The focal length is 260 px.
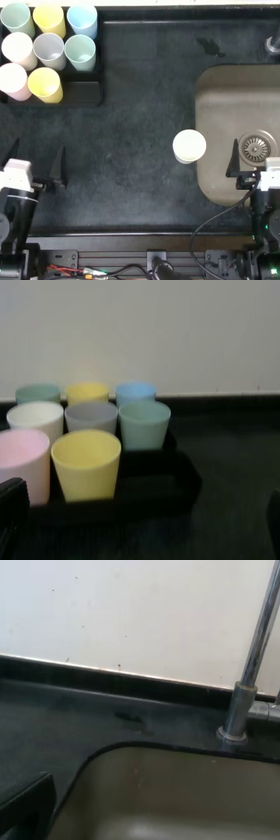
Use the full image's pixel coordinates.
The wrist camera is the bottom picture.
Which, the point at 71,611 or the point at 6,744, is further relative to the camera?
the point at 71,611

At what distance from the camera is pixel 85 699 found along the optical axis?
0.489m

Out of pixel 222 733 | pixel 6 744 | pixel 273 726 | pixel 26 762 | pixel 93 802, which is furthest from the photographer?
pixel 273 726

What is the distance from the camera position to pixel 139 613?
45.3 cm

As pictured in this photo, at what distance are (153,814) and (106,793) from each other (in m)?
0.060

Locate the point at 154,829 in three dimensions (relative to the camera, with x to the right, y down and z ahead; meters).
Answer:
(0.017, 0.146, 0.285)

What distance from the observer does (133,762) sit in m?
0.347

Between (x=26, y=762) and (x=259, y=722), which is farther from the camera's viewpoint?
(x=259, y=722)

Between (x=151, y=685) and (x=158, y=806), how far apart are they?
237 mm

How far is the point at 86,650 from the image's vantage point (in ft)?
1.630

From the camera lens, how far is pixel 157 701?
1.628 feet

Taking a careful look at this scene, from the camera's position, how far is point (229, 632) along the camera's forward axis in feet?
1.448

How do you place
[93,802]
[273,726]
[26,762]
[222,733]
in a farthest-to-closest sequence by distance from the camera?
[273,726], [222,733], [26,762], [93,802]

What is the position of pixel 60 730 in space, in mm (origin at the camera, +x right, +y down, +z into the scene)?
(-117, 45, 403)

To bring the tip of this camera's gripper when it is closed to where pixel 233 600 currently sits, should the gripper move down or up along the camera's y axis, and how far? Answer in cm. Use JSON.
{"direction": "up", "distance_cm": 20.6}

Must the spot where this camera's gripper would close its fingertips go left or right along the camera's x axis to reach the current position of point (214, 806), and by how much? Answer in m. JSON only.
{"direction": "right", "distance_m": 0.081}

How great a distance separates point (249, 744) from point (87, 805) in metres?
0.262

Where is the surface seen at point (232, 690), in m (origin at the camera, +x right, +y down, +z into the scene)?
(0.178, -0.019, 0.472)

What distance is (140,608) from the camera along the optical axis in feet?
1.474

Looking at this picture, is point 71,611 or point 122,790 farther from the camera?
point 71,611

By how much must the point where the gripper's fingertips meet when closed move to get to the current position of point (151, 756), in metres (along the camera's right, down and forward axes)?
(0.002, 0.044, 0.264)

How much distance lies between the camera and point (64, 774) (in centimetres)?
32.4

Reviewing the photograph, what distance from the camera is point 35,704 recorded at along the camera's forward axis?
46.3 cm

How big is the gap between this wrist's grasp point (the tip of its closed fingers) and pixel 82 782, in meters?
0.242

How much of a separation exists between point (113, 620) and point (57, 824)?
1.095 feet

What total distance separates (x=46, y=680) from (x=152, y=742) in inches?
9.97

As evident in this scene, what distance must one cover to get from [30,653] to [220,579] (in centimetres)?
37.3
